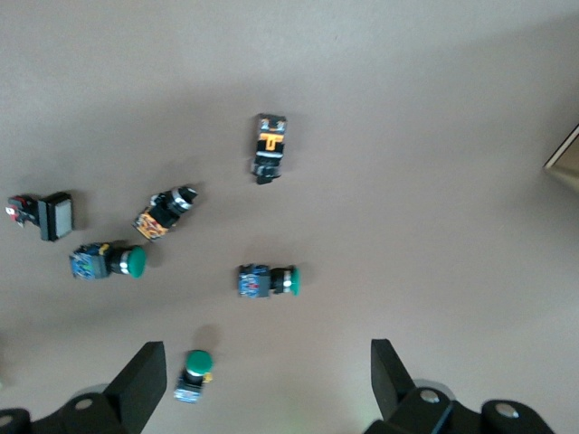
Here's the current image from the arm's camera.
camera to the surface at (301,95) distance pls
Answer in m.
0.389m

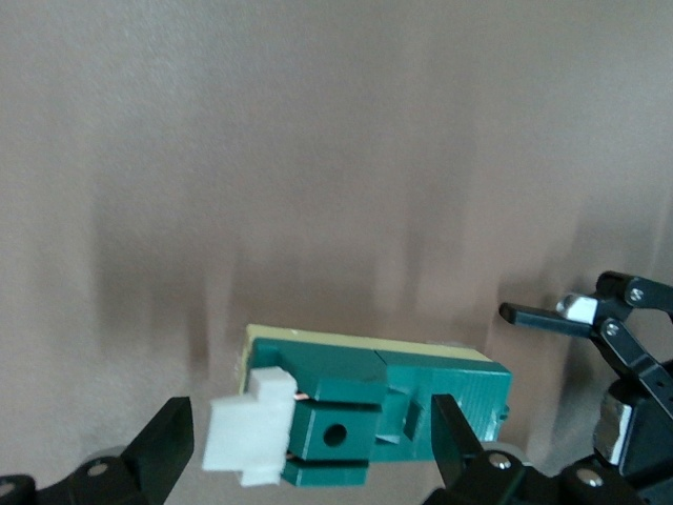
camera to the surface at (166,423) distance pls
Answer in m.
0.128m

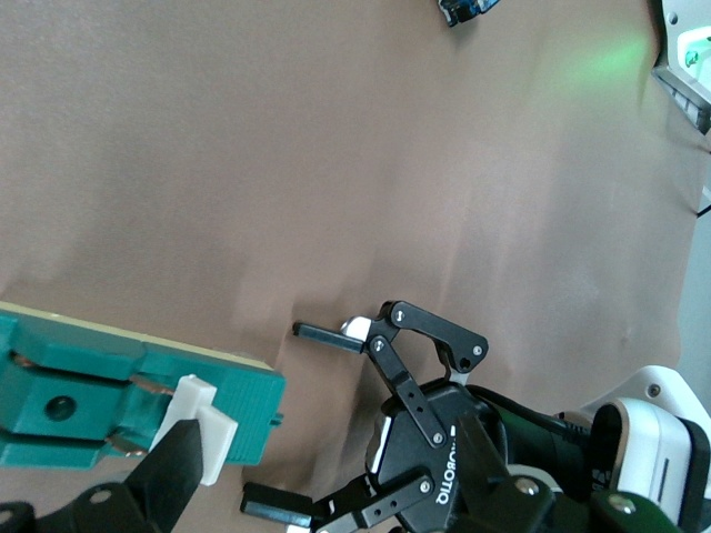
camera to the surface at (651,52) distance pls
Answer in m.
0.448m

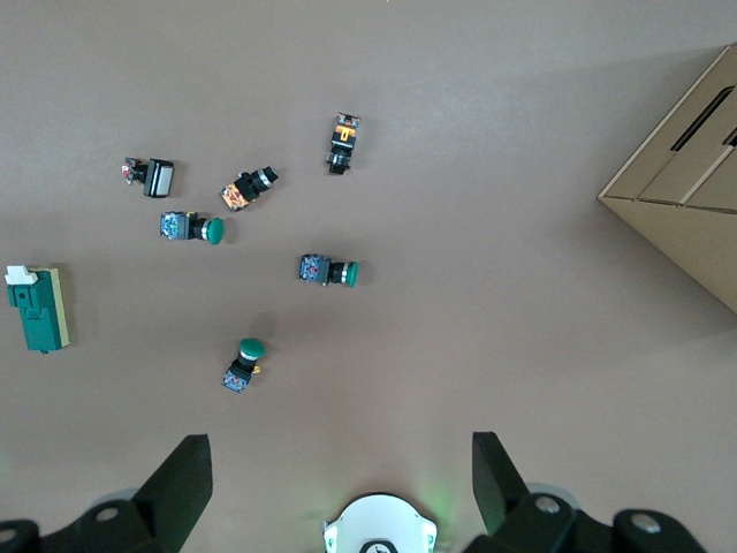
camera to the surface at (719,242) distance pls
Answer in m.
0.452m

